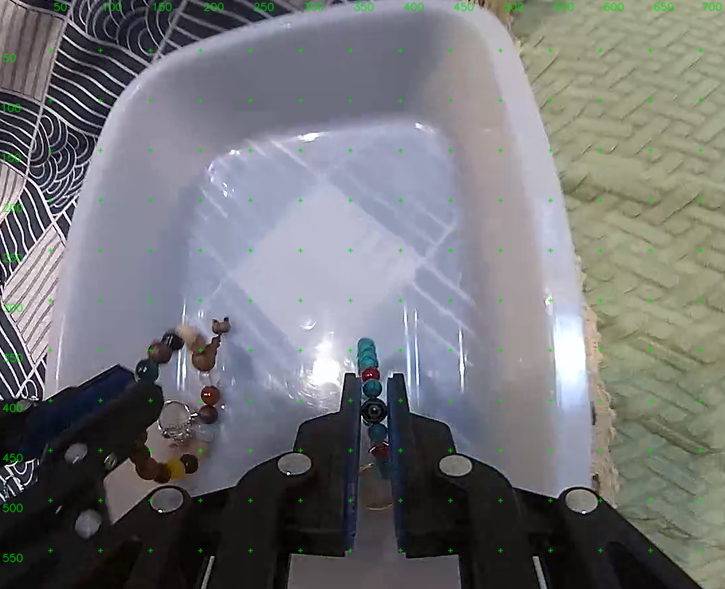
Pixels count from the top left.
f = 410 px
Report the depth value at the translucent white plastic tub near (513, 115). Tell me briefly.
Roughly 13.5 cm.
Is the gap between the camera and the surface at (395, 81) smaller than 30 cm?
Yes
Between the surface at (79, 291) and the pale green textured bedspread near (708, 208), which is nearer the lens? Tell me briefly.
Closer: the pale green textured bedspread near (708, 208)
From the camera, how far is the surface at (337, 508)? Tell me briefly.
About 7.2 cm from the camera.
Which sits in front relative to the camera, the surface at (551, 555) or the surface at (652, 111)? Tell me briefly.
The surface at (551, 555).
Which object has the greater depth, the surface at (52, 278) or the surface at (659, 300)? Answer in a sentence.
It's the surface at (52, 278).
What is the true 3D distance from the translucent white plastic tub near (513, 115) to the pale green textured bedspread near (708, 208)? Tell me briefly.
roughly 9.1 cm
